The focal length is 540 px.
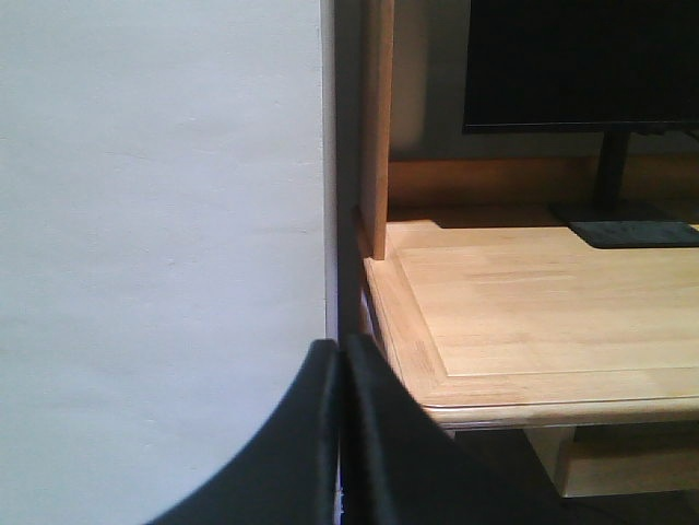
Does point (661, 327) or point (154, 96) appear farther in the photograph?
point (154, 96)

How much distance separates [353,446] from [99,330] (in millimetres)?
747

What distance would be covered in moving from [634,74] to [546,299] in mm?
346

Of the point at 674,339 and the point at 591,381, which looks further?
the point at 674,339

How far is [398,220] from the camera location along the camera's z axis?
2.934 ft

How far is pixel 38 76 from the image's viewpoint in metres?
0.637

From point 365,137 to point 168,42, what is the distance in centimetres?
29.9

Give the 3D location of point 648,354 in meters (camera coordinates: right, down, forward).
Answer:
(0.299, 0.112, 0.523)

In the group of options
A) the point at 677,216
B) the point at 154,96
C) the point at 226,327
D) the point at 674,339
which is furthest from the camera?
the point at 677,216

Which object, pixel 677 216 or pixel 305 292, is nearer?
pixel 305 292

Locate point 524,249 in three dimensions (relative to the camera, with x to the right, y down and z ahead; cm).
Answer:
(26.7, 1.6, 76.9)

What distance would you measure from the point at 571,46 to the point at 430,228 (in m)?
0.318

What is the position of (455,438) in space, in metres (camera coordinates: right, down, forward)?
(0.111, 0.186, 0.506)

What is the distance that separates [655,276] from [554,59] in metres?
0.308

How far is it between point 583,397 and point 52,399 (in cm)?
72.1

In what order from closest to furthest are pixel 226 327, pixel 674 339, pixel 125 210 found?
pixel 674 339, pixel 125 210, pixel 226 327

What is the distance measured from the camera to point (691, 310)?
602 millimetres

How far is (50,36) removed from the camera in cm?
62.1

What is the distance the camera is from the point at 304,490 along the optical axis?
2.54 inches

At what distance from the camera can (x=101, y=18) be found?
61.6cm

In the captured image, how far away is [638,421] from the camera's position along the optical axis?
0.466 meters

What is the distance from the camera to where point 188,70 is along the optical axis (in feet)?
2.104

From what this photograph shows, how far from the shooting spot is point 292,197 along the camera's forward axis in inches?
27.73
